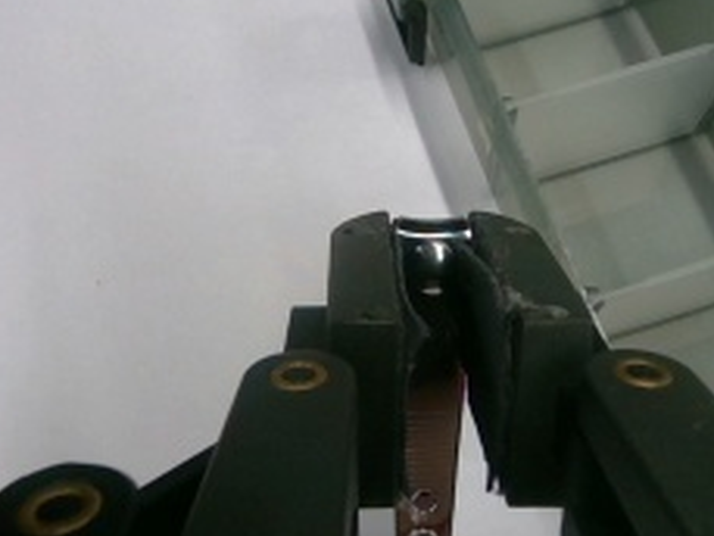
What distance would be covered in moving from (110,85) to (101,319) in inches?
3.10

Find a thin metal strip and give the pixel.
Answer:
[428, 459]

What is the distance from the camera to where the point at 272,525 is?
5.5 cm

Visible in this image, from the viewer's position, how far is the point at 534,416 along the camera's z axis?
8.0 cm

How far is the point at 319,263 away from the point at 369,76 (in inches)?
2.49

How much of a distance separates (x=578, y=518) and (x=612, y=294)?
6.8 centimetres

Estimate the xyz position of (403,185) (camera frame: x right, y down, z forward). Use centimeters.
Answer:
(1.4, -2.4, 19.5)

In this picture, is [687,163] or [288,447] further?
[687,163]

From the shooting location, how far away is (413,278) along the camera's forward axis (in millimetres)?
106

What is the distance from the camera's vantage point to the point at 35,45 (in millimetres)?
229

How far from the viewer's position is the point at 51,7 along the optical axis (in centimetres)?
23.5

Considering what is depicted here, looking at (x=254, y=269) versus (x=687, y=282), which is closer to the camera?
(x=687, y=282)

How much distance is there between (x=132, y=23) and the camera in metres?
0.228

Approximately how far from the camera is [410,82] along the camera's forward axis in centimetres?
20.8

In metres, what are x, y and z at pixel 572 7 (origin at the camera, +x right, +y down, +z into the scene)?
(0.064, -0.077, 0.199)

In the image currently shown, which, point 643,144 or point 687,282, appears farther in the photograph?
point 643,144

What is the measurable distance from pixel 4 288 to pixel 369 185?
0.108 m

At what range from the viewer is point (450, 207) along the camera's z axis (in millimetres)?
191
